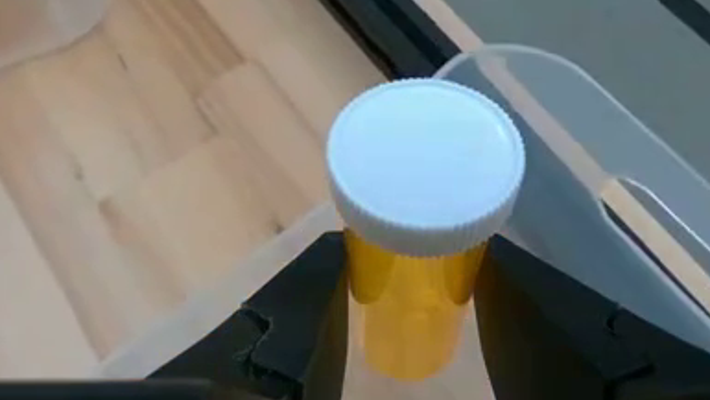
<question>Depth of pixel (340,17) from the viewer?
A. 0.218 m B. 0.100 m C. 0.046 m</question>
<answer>A</answer>
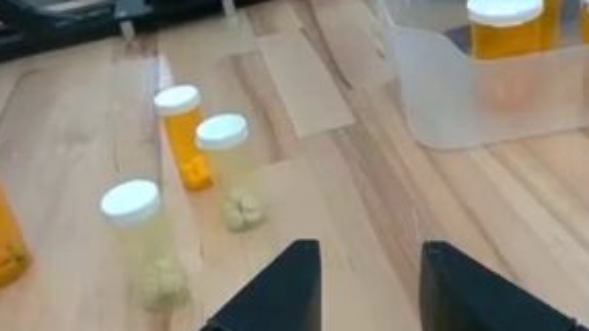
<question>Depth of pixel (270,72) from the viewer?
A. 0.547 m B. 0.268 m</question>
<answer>A</answer>
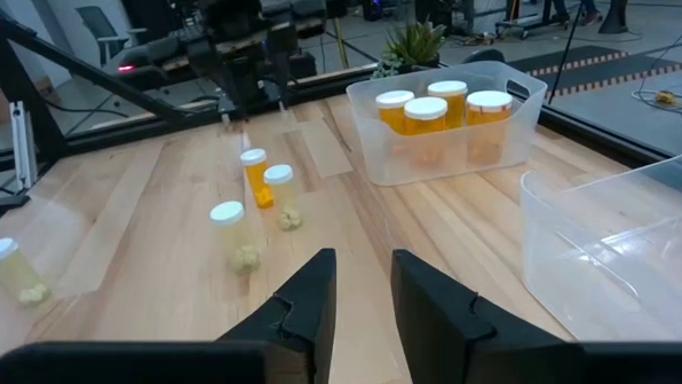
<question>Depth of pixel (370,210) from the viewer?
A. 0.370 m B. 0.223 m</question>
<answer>A</answer>
